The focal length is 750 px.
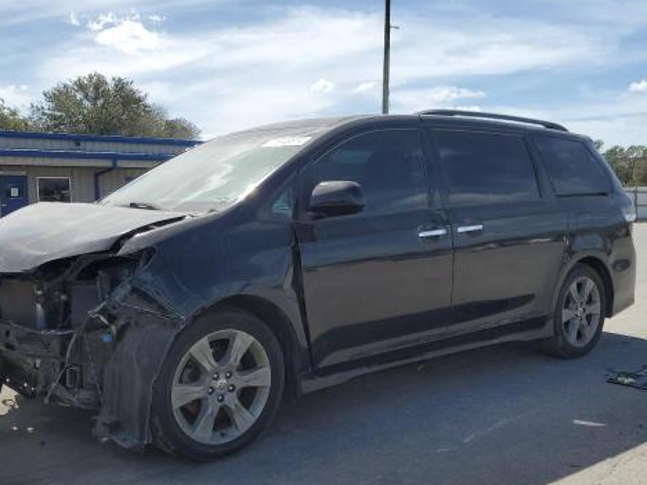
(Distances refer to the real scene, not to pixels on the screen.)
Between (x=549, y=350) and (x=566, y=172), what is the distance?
148 cm

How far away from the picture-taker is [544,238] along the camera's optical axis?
5.74 metres

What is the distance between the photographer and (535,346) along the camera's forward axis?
610 centimetres

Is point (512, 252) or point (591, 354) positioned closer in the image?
point (512, 252)

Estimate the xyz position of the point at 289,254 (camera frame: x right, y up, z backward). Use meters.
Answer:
(-0.19, -0.07, -4.20)

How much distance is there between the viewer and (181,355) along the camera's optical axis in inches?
149

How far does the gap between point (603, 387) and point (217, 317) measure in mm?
3064

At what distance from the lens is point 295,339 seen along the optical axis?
13.9 feet

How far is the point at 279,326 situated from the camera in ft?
13.9

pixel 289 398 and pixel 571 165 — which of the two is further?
pixel 571 165

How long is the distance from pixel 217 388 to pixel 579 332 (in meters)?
3.56

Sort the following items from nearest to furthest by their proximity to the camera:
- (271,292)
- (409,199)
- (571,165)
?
(271,292) < (409,199) < (571,165)

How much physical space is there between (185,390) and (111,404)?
37 centimetres

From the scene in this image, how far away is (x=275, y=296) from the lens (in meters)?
4.11

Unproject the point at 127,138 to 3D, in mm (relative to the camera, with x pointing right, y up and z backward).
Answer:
(-7449, 3939, -29088)

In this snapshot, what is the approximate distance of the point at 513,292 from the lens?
18.2ft

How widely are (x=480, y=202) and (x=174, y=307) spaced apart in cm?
252

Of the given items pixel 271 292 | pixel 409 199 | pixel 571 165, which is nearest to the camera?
pixel 271 292

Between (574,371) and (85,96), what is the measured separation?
53.5 meters

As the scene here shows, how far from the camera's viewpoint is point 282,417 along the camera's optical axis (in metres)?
4.72

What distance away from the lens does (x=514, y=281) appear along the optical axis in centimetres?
555

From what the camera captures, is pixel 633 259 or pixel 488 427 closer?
pixel 488 427

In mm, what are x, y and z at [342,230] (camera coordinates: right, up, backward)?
(111, 73, -4455)
